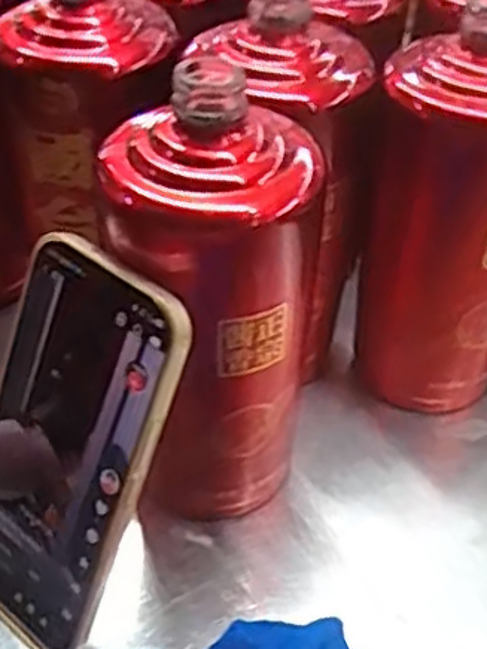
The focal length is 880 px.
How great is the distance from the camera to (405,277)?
43.2cm

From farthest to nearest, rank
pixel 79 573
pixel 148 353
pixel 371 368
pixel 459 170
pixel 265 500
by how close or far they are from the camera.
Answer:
pixel 371 368 → pixel 265 500 → pixel 459 170 → pixel 79 573 → pixel 148 353

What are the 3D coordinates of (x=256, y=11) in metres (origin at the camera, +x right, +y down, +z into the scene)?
(0.006, -0.130, 0.377)

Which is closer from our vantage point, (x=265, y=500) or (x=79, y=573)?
(x=79, y=573)

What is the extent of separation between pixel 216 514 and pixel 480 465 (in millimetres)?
135

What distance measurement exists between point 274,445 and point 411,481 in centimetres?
8.2

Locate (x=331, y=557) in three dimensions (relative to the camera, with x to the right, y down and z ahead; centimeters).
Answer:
(4.0, 10.6, 39.6)

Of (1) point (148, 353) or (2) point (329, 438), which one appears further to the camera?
(2) point (329, 438)

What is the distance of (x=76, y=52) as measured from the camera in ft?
1.293

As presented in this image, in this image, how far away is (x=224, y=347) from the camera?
33.2 cm

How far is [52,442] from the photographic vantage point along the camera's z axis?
34.4 centimetres

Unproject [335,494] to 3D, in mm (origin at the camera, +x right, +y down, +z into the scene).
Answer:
(45, 83, 425)

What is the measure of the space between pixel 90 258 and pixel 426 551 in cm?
20.2

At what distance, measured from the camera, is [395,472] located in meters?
0.433

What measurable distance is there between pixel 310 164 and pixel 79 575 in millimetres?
181

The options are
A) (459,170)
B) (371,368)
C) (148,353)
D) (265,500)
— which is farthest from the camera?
(371,368)

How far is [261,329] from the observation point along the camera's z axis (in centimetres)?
33.3

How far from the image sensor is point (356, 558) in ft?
1.293

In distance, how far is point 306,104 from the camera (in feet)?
1.219

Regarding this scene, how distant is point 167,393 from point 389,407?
0.631ft

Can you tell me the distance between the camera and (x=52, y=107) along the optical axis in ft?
1.283

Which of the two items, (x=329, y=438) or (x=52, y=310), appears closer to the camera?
(x=52, y=310)

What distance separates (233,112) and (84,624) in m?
0.204
